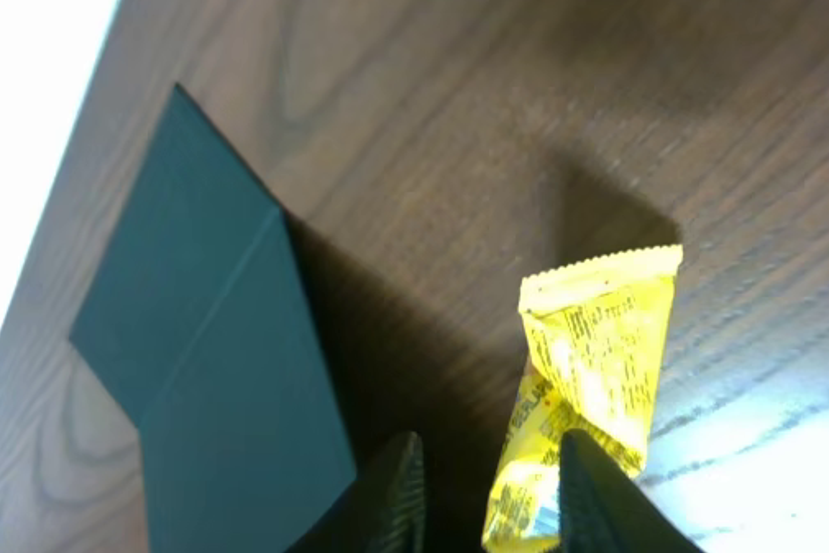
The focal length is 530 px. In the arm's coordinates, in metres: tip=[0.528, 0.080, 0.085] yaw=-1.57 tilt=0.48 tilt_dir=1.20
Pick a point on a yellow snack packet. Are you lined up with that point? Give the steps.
Yellow snack packet: at (596, 302)
Spot straight below the gripper: (579, 351)
Offset right in the image ≈ 0.003 m
Offset up in the image ≈ 0.013 m
Image right, in the arm's axes = (cos(yaw), sin(yaw)) = (cos(-1.57), sin(-1.57)) = (0.001, -1.000)
Image up, in the arm's axes = (-sin(yaw), cos(yaw)) = (1.000, 0.001)
Move = offset right × image right + offset up × image up = 0.003 × (0.001, -1.000) + 0.013 × (1.000, 0.001) = (0.013, -0.003) m
Target = tip + move = (0.528, 0.080) + (0.013, -0.003) = (0.541, 0.077) m
Length of the move = √(0.013² + (-0.003)²) = 0.013 m
Lined up (within 0.02 m)? 0.013 < 0.02, so yes
